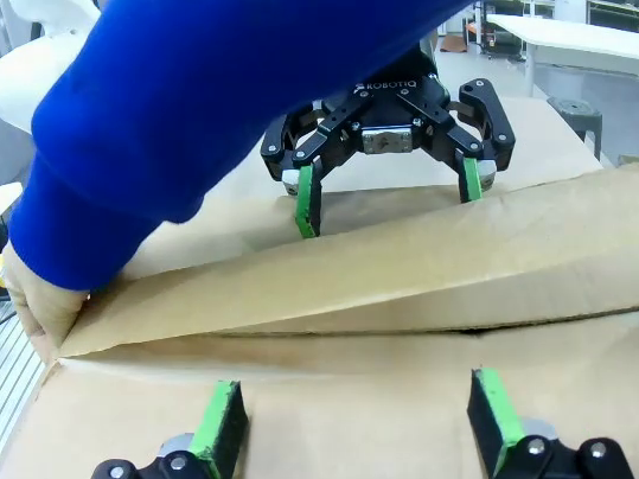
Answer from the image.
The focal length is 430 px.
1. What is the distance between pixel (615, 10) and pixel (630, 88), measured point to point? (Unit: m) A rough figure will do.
Straight line: 2.7 metres.
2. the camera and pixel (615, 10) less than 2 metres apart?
No.
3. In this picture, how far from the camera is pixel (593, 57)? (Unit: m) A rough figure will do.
1.1 metres, roughly.
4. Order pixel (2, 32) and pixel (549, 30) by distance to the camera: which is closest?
The closer one is pixel (549, 30).
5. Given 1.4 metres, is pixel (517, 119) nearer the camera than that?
Yes.
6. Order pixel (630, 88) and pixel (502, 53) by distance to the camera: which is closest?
Pretty sure it's pixel (630, 88).
